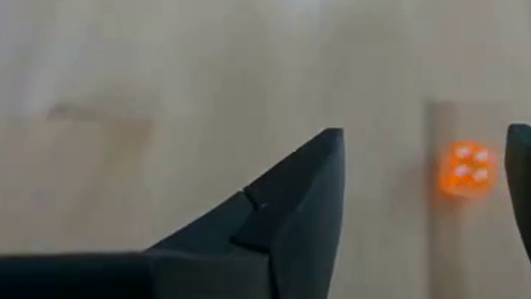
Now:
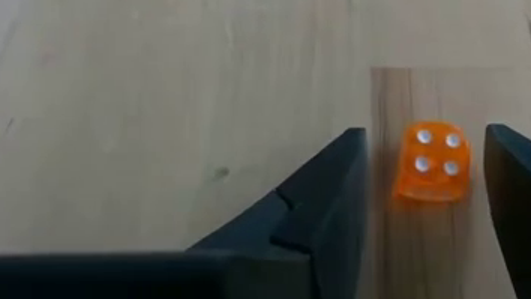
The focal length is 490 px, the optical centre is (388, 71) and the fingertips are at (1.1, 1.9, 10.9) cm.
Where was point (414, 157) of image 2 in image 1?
[453, 167]
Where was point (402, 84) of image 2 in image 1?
[446, 114]
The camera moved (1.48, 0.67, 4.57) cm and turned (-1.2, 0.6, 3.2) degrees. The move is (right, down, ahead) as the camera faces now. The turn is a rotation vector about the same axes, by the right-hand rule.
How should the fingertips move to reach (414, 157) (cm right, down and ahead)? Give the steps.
In image 1: (453, 167)
Lens distortion: small
With the camera's turn undone = (453, 167) rotated by (1.2, -0.6, -3.2) degrees = (452, 153)
Parallax in x = 452 − 414 = 38 px
Pixels from centre = 452 − 388 = 64 px
Depth = (focal length × move right − pixels from centre × move ahead) / parallax = (490 × 1.48 − 64 × 4.57) / 38 = (725.2 − 292.48) / 38 = 432.72 / 38 = 11.4 cm
Right of the camera = (x − centre x) × depth / focal length = (414 − 388) × 11.4 / 490 = 0.6 cm
Down from the camera = (y − centre y) × depth / focal length = (157 − 71) × 11.4 / 490 = 2.0 cm
Offset = (right, down, depth) − fingertips = (0.6, 2.0, 11.4) − (1.1, 1.9, 10.9) = (-0.5, 0.1, 0.5) cm
Between the fingers? yes
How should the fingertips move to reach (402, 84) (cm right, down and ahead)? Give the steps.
In image 1: (446, 114)
Lens distortion: small
With the camera's turn undone = (446, 114) rotated by (1.2, -0.6, -3.2) degrees = (443, 100)
Parallax in x = 443 − 402 = 41 px
Pixels from centre = 443 − 388 = 55 px
Depth = (focal length × move right − pixels from centre × move ahead) / parallax = (490 × 1.48 − 55 × 4.57) / 41 = (725.2 − 251.35) / 41 = 473.85 / 41 = 11.6 cm
Right of the camera = (x − centre x) × depth / focal length = (402 − 388) × 11.6 / 490 = 0.3 cm
Down from the camera = (y − centre y) × depth / focal length = (84 − 71) × 11.6 / 490 = 0.3 cm
Offset = (right, down, depth) − fingertips = (0.3, 0.3, 11.6) − (1.1, 1.9, 10.9) = (-0.8, -1.6, 0.7) cm
Between the fingers? maybe
